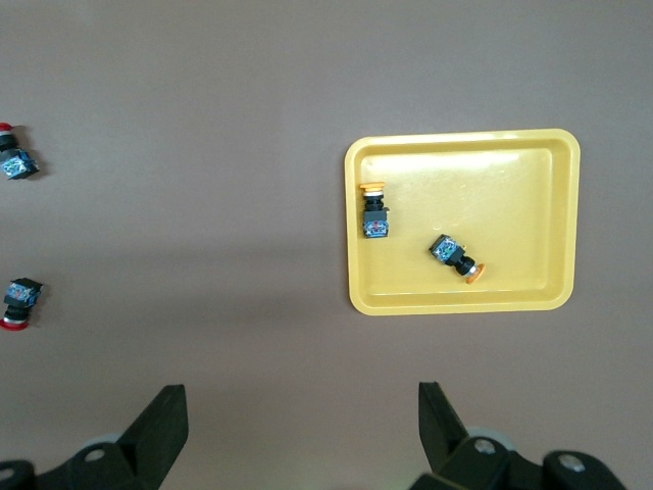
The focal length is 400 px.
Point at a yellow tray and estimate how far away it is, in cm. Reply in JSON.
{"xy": [500, 189], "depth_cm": 59.1}
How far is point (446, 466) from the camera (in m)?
0.098
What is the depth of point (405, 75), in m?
0.569
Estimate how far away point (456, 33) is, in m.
0.558
